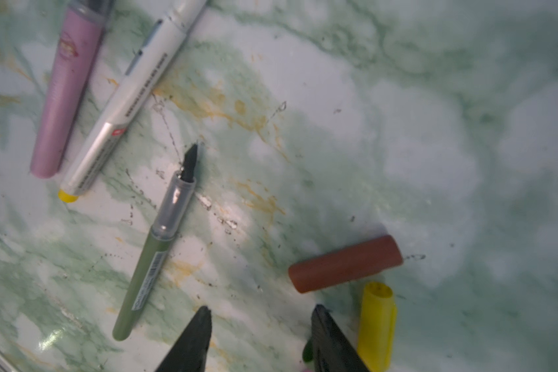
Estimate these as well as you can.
(1) Which side of the gripper, from the camera's view, would an incorrect description put the open-mouthed yellow plastic cap at pixel [376, 328] on, right or left?
Solution: left
(2) Viewing this photo on a small screen that starts at the top and scrolls down, which of the matt brown cylindrical cap at pixel [345, 263] or the open-mouthed yellow plastic cap at pixel [376, 328] comes into view last?
Solution: the open-mouthed yellow plastic cap
